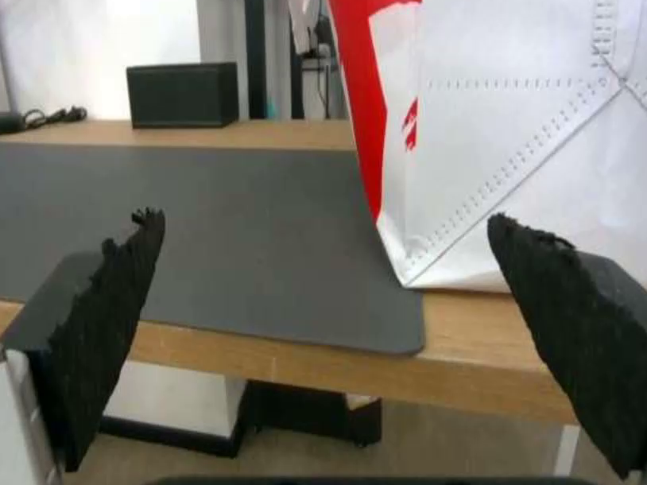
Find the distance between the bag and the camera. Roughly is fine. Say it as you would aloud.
Twenty-one centimetres
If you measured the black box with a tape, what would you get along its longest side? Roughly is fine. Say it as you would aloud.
Twenty-three centimetres
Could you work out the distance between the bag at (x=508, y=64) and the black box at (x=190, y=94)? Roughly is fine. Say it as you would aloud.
Sixty-seven centimetres
